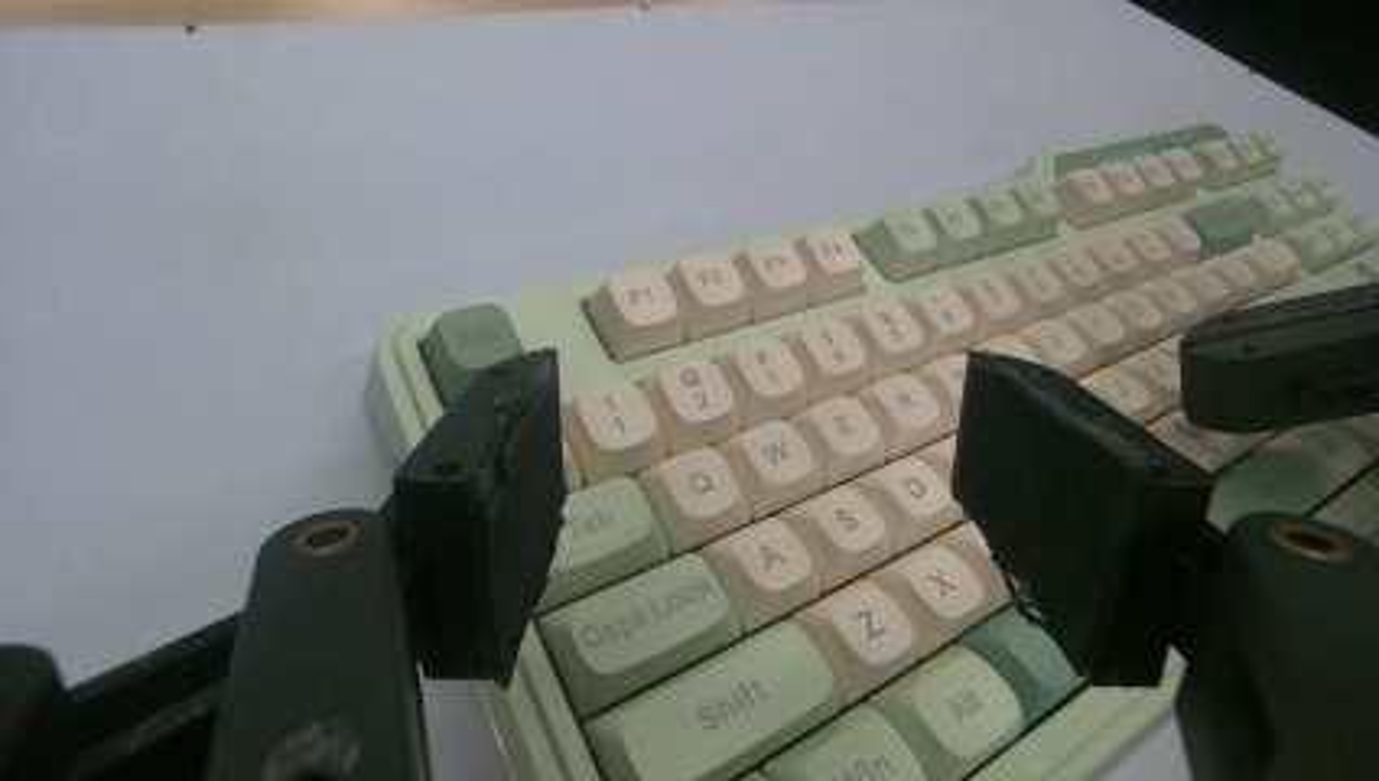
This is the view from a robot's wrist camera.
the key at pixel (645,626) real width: 0.7 inches
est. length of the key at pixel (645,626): 1.2 inches
